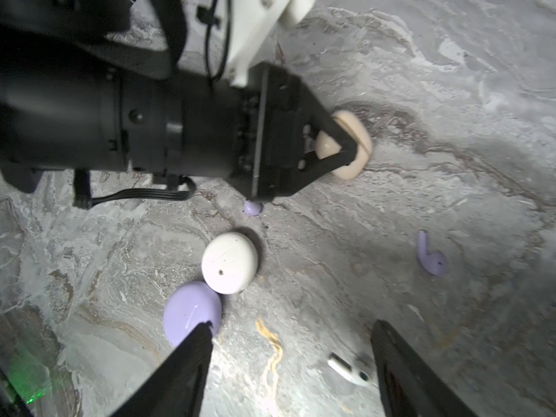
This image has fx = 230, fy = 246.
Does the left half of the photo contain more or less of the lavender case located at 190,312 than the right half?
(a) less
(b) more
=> (b)
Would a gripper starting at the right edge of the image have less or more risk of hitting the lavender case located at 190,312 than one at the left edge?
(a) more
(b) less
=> (b)
